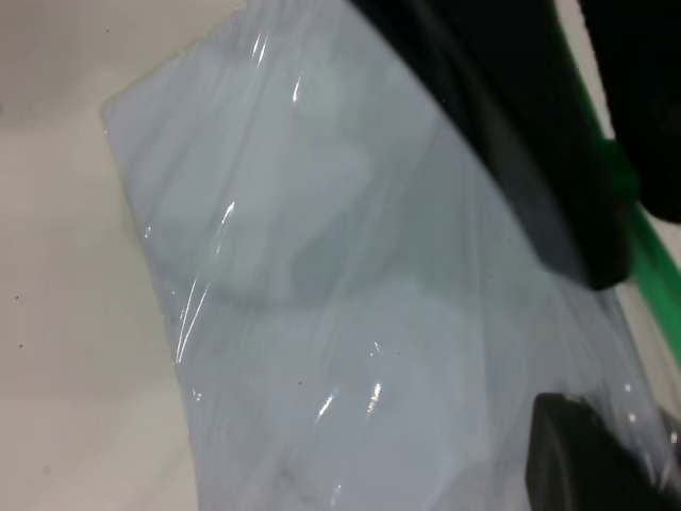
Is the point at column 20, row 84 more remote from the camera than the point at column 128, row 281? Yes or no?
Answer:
yes
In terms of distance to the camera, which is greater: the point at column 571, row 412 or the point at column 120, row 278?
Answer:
the point at column 120, row 278
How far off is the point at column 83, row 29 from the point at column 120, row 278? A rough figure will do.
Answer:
16 cm
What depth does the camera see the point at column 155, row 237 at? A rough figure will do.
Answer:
34 cm
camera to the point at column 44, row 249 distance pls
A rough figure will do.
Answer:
34 cm
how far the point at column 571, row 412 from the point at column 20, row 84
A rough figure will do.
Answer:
37 cm
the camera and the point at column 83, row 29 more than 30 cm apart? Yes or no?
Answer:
yes
